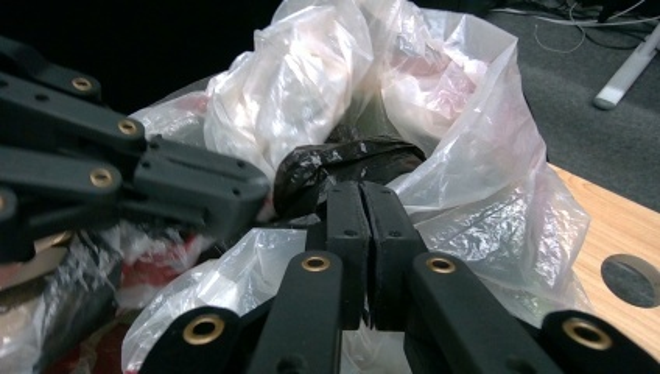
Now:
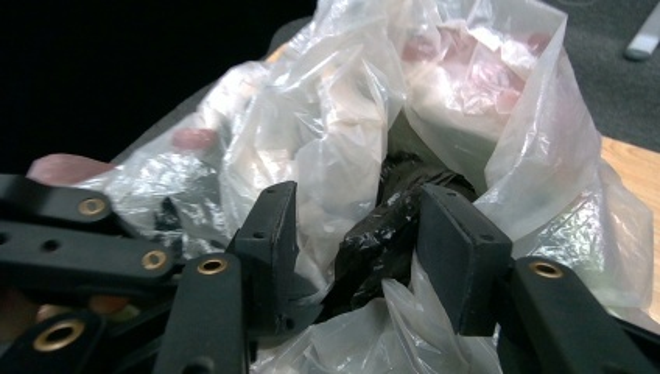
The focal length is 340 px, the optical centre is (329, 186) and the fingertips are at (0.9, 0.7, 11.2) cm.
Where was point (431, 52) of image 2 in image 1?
[415, 65]
